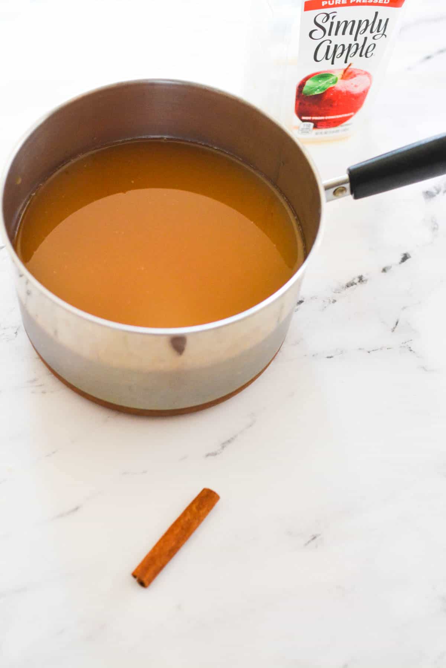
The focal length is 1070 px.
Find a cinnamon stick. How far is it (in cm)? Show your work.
Position in the image: (175, 537)
Endpoints: (137, 582), (213, 491)
Span in the image = sqrt((213 - 137)^2 + (582 - 491)^2) = 119 px
Real span ≈ 7.0 cm
Distance from the camera = focal length * real span / span in the image = 1070 * 7.0 / 119 = 62.9 cm
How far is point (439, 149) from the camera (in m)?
0.65
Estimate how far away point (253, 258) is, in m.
0.71
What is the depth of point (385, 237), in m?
0.77
